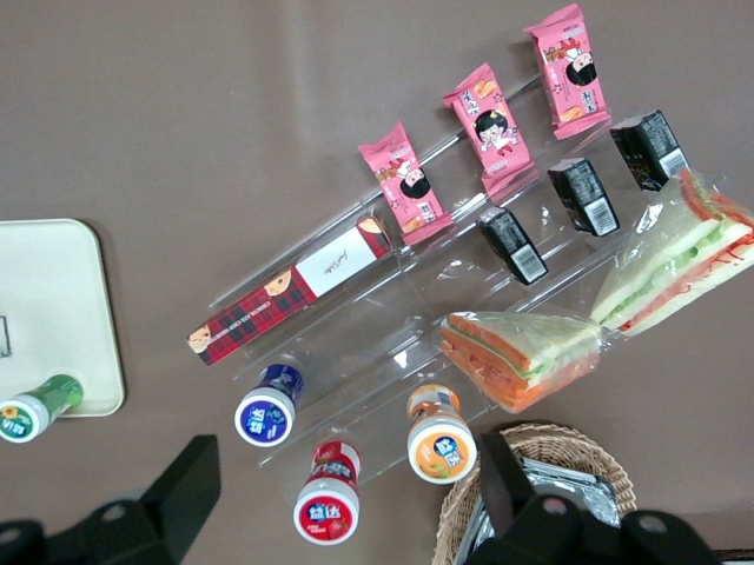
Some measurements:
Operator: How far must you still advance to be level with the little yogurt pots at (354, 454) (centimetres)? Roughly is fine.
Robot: about 28 centimetres
